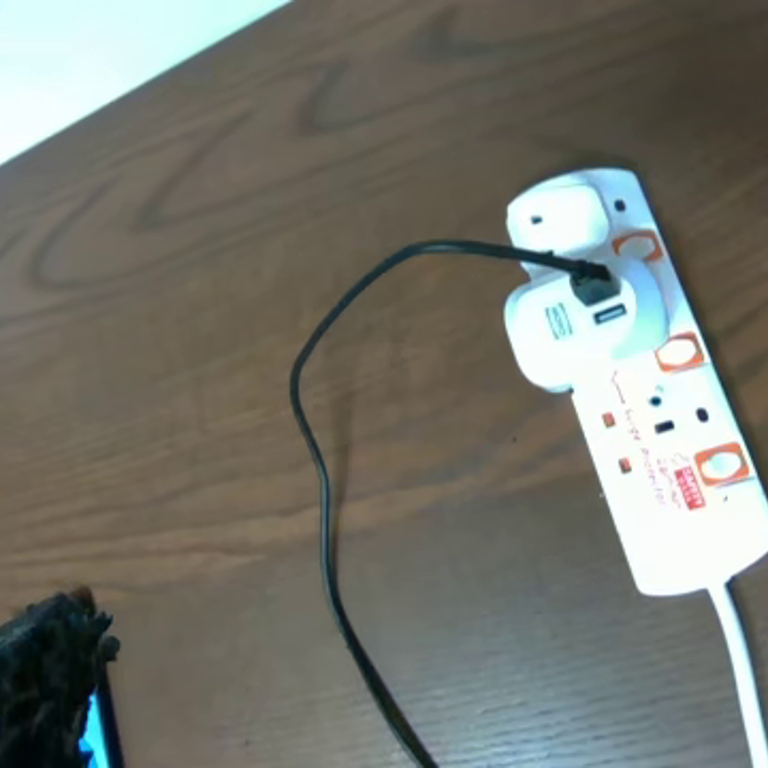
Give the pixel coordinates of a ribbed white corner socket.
no ribbed white corner socket in this image
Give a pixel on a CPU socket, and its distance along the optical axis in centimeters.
not in view
